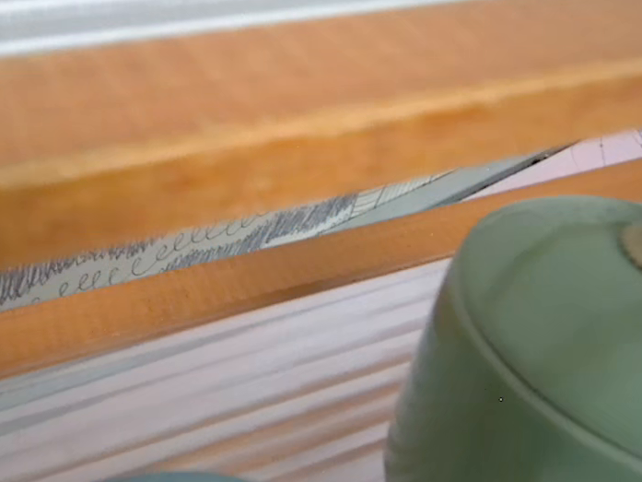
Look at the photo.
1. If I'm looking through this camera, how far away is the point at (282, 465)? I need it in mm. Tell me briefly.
185 mm or so.
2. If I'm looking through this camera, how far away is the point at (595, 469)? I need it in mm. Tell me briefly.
121 mm or so.
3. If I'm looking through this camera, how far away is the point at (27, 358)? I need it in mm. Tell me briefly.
181 mm or so.
